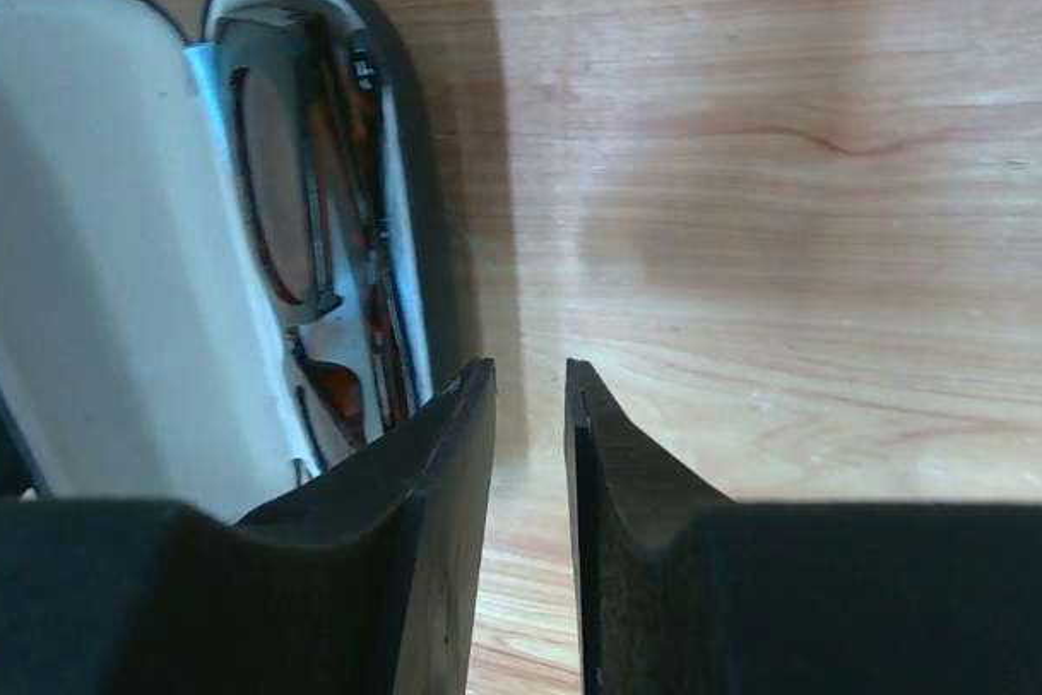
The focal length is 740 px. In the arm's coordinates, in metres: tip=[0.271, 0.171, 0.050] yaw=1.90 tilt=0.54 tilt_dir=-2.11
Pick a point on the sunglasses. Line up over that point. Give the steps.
Sunglasses: pixel (336, 285)
Going straight down, the gripper lands at: (582, 305)
Offset right in the image ~ -0.041 m
Offset up in the image ~ 0.015 m
Image right, in the arm's axes = (cos(yaw), sin(yaw)) = (cos(1.90), sin(1.90)) = (-0.323, 0.946)
Image up, in the arm's axes = (-sin(yaw), cos(yaw)) = (-0.946, -0.323)
Move = offset right * image right + offset up * image up = -0.041 * (-0.323, 0.946) + 0.015 * (-0.946, -0.323) = (-0.001, -0.044) m
Goal = tip + move = (0.271, 0.171) + (-0.001, -0.044) = (0.270, 0.127) m
Length of the move = sqrt((-0.001)**2 + (-0.044)**2) = 0.044 m
Already lined up (within 0.02 m)? 0.044 >= 0.02, so no
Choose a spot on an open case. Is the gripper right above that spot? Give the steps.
Open case: pixel (45, 216)
Going straight down, the gripper lands at: (582, 305)
Offset right in the image ~ -0.086 m
Offset up in the image ~ 0.033 m
Image right, in the arm's axes = (cos(yaw), sin(yaw)) = (cos(1.90), sin(1.90)) = (-0.323, 0.946)
Image up, in the arm's axes = (-sin(yaw), cos(yaw)) = (-0.946, -0.323)
Move = offset right * image right + offset up * image up = -0.086 * (-0.323, 0.946) + 0.033 * (-0.946, -0.323) = (-0.003, -0.092) m
Goal = tip + move = (0.271, 0.171) + (-0.003, -0.092) = (0.268, 0.079) m
Length of the move = sqrt((-0.003)**2 + (-0.092)**2) = 0.092 m
Lined up (within 0.02 m)? 0.092 >= 0.02, so no
